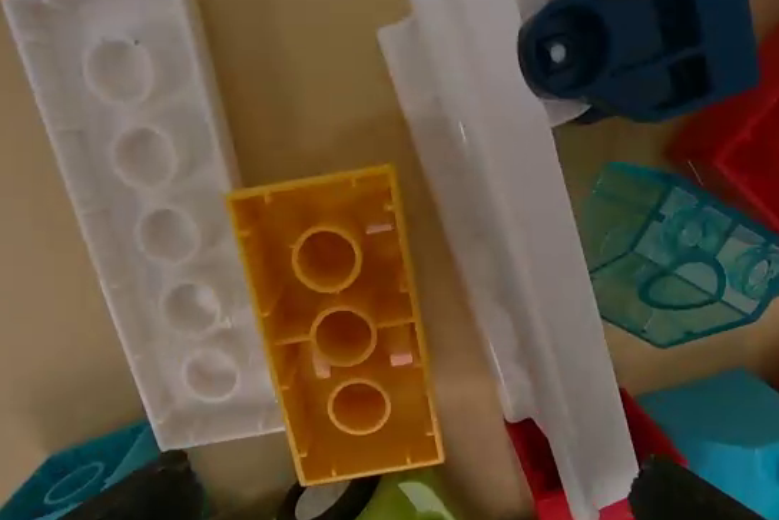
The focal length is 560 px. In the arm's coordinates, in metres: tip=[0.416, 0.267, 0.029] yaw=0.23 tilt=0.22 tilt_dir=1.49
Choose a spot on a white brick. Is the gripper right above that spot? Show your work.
White brick: at (152, 206)
Spot straight below the gripper: (403, 401)
Error right in the picture ≈ -0.050 m
Error up in the picture ≈ 0.045 m
Picture right, in the arm's axes = (cos(yaw), sin(yaw)) = (cos(0.23), sin(0.23)) = (0.974, 0.228)
Picture up, in the arm's axes = (-sin(yaw), cos(yaw)) = (-0.228, 0.974)
Move = error right * picture right + error up * picture up = -0.050 * (0.974, 0.228) + 0.045 * (-0.228, 0.974) = (-0.059, 0.032) m
Target = tip + move = (0.416, 0.267) + (-0.059, 0.032) = (0.357, 0.299) m
Distance to move = sqrt((-0.059)^2 + 0.032^2) = 0.067 m
Lined up (within 0.02 m)? 0.067 >= 0.02, so no
